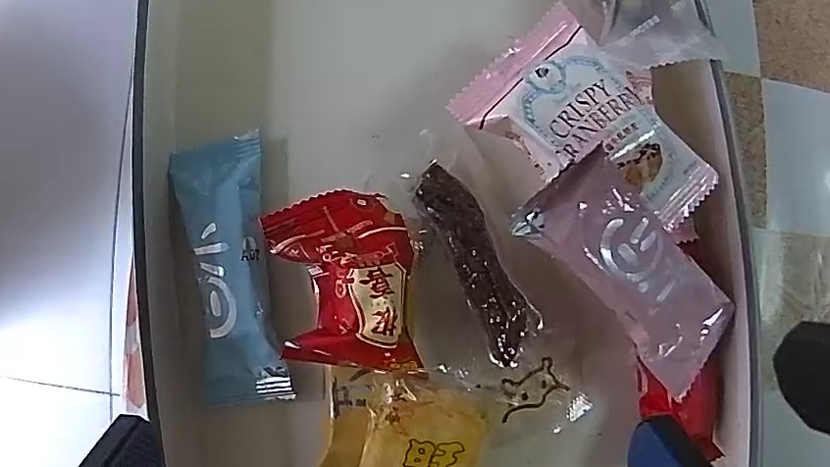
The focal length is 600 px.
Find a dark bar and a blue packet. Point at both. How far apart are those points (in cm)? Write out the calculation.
Dark bar: at (474, 267), depth: about 19.5 cm
Blue packet: at (225, 267), depth: about 20.4 cm
Offset across the image: about 8.5 cm
Depth offset = 20.4 - 19.5 = 0.9 cm
Total distance = sqrt(offset across the image^2 + depth offset^2) = sqrt(8.5^2 + 0.9^2) = 8.5 cm
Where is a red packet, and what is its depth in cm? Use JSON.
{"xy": [354, 283], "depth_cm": 17.4}
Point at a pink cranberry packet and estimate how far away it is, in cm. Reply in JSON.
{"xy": [580, 116], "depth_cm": 17.5}
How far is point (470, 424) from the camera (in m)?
0.181
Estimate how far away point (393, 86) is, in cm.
22.0
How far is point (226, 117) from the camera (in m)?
0.222
